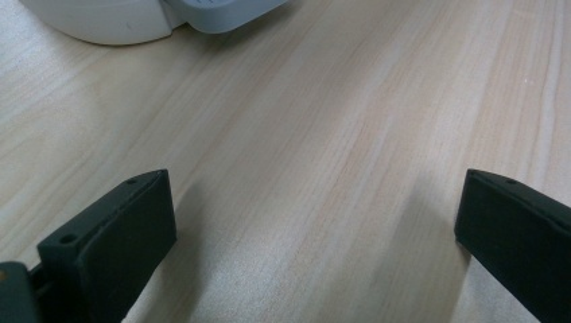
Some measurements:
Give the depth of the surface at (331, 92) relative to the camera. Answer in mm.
126 mm
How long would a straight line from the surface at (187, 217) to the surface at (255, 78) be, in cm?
7 cm
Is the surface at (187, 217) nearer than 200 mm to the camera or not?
yes
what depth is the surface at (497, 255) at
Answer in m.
0.07 m
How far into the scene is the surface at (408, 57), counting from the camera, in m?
0.14 m
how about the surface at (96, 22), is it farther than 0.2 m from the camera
no
